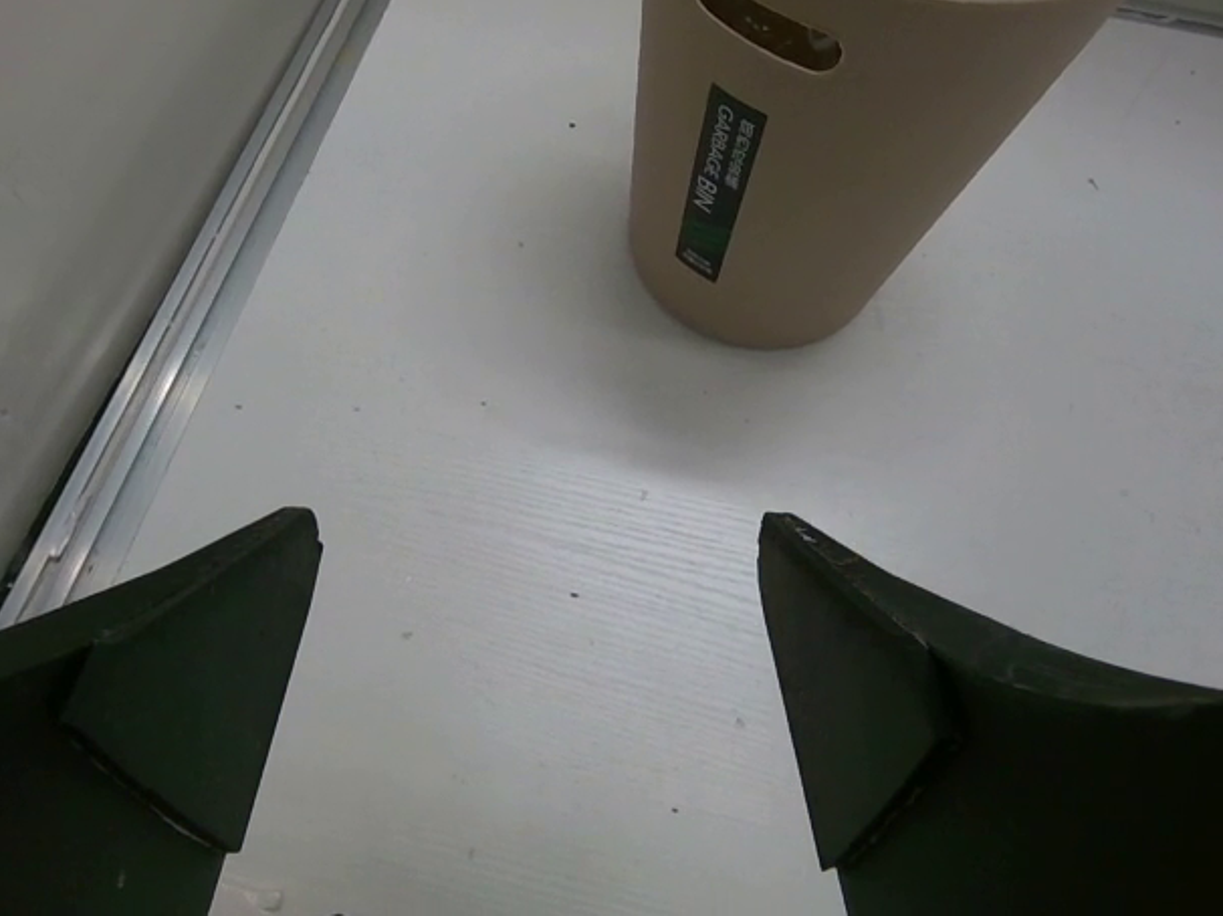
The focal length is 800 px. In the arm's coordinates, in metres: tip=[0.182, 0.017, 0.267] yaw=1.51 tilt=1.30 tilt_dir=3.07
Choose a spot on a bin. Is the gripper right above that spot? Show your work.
Bin: pixel (800, 158)
Where the gripper would land: (522, 687)
Error right in the picture ≈ 0.104 m
Error up in the picture ≈ 0.185 m
Picture right, in the arm's axes = (cos(yaw), sin(yaw)) = (cos(1.51), sin(1.51)) = (0.061, 0.998)
Picture up, in the arm's axes = (-sin(yaw), cos(yaw)) = (-0.998, 0.061)
Move = error right × picture right + error up × picture up = 0.104 × (0.061, 0.998) + 0.185 × (-0.998, 0.061) = (-0.178, 0.115) m
Goal = tip + move = (0.182, 0.017) + (-0.178, 0.115) = (0.004, 0.132) m
Length of the move = √((-0.178)² + 0.115²) = 0.212 m
Lined up (within 0.02 m)? 0.212 ≥ 0.02, so no
